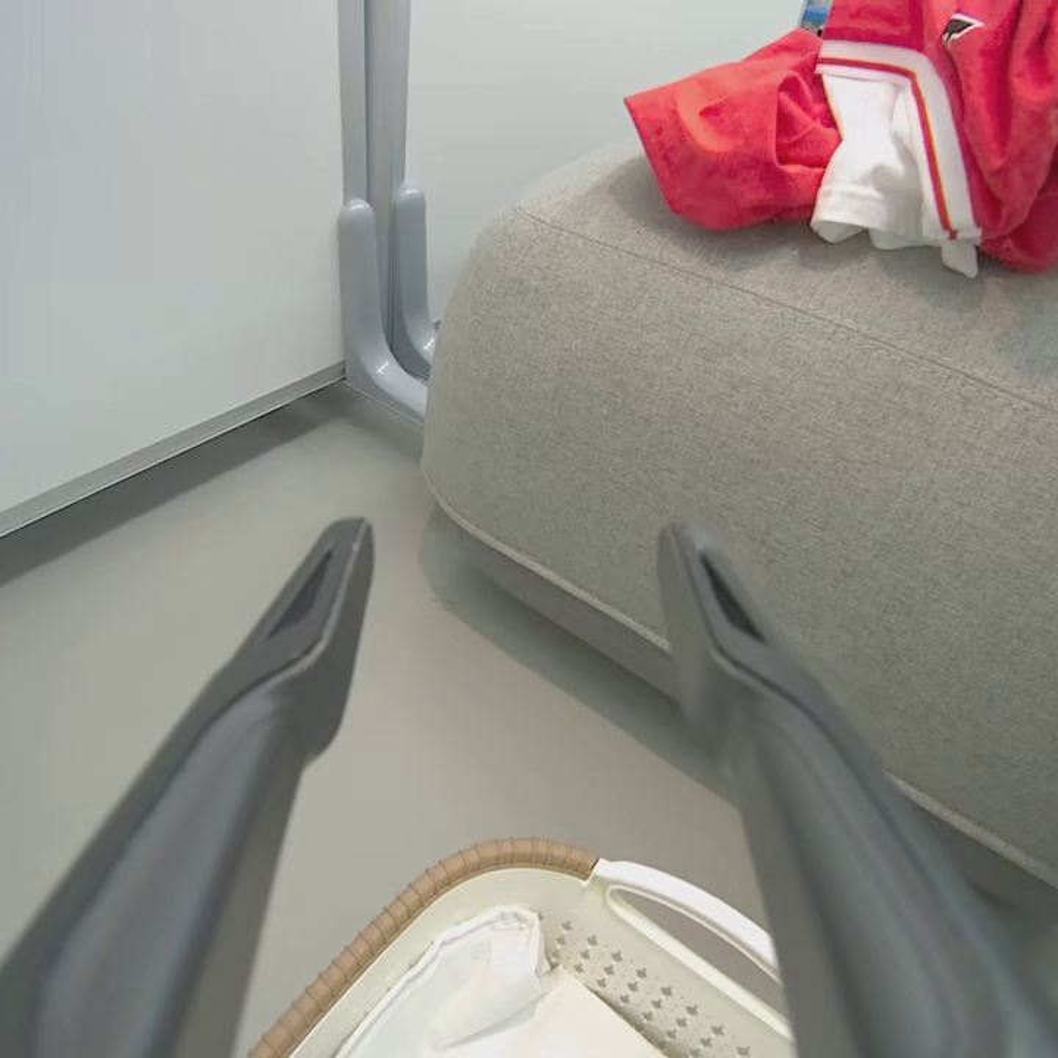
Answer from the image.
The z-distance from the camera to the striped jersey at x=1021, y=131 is 28.5 cm.
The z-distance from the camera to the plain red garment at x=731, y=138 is 33.0 cm.
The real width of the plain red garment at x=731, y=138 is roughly 8.6 cm.
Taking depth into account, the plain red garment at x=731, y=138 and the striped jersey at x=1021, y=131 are 11.6 cm apart.
